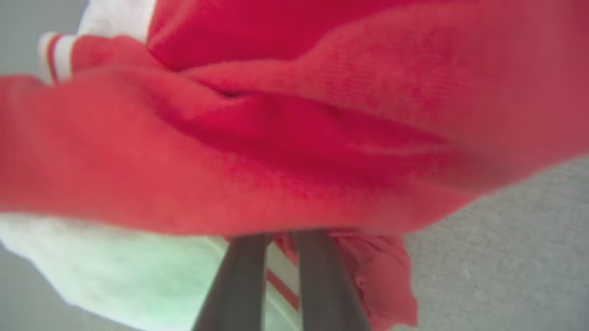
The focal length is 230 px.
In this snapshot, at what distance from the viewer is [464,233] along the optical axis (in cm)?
9.8

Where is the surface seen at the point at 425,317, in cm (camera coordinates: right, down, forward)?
(6.5, 7.9, 10.7)

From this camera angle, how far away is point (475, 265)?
3.93 inches

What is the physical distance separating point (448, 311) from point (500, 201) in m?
0.059

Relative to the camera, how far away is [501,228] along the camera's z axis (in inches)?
3.76

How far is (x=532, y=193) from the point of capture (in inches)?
3.60

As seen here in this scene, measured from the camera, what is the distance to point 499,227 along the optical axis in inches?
3.76

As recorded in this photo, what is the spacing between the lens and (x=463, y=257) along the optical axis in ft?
0.328

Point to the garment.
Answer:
(322, 137)

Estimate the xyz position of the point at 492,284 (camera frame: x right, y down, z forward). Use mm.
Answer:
(93, 59, 101)

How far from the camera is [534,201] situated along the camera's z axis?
0.092 metres

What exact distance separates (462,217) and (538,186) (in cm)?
3.4

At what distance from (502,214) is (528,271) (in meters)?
0.034

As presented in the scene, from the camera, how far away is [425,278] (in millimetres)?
104
